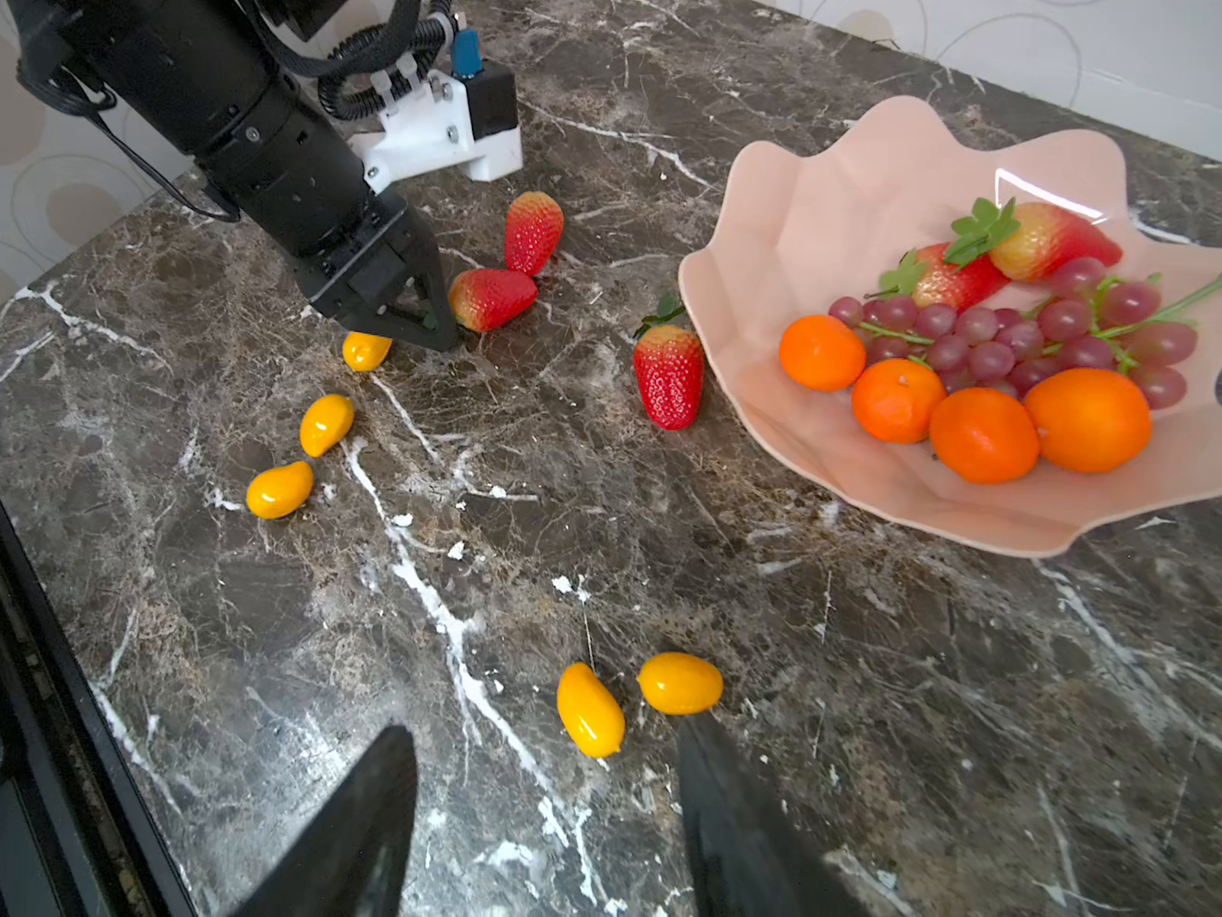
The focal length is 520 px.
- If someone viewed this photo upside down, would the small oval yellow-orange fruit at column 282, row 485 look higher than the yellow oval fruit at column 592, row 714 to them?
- No.
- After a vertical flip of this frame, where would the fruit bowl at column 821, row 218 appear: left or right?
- Right.
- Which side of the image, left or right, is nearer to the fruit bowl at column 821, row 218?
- Right.
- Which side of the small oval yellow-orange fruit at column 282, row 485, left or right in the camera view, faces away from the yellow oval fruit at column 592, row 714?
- Left.
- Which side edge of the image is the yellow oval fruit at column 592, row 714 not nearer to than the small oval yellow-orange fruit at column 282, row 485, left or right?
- Left.
